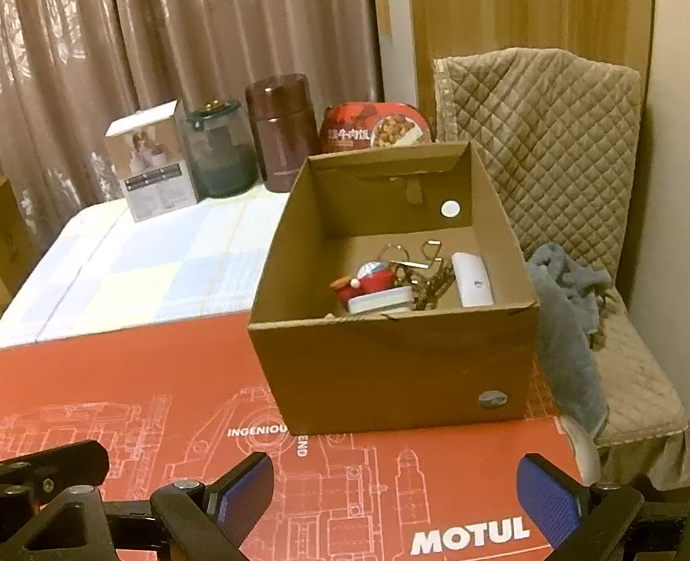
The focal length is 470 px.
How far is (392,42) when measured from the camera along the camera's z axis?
3.590ft

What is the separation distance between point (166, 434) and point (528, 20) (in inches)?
34.86

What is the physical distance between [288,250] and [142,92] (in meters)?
1.382

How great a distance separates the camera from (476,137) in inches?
33.28

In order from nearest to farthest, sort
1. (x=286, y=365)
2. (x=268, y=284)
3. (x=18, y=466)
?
(x=18, y=466) → (x=286, y=365) → (x=268, y=284)

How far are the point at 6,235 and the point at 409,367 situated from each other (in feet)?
4.709

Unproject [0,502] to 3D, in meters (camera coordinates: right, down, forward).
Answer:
(-0.108, 0.062, 0.108)

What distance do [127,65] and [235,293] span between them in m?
1.362

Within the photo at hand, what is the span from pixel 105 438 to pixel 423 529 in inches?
13.43

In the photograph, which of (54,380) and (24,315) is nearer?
(54,380)

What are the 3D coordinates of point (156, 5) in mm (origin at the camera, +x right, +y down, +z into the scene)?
(-668, -972, 1392)

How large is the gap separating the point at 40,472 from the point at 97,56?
1.839 m

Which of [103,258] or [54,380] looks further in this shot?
[103,258]

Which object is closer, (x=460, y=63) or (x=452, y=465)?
(x=452, y=465)

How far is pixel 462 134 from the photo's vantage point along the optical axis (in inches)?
33.14

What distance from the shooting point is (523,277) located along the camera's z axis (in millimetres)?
356

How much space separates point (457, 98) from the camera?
31.74 inches

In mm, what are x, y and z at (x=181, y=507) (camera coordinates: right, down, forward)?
(-32, 41, 80)

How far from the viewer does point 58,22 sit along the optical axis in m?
1.380

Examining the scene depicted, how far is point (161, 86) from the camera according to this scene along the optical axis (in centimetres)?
154.2

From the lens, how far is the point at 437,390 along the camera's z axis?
36.9cm

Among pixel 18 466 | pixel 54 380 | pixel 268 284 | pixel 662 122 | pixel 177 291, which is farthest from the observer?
pixel 662 122

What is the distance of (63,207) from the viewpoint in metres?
1.820
